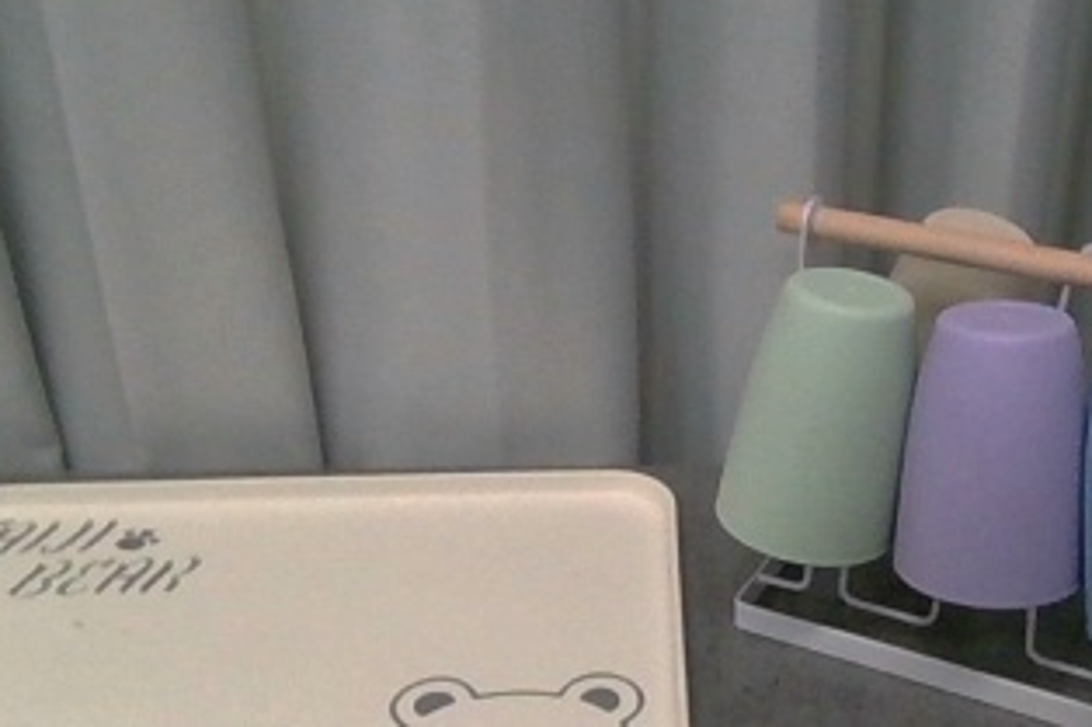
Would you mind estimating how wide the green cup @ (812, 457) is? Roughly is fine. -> 69 mm
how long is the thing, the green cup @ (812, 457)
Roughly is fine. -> 123 mm
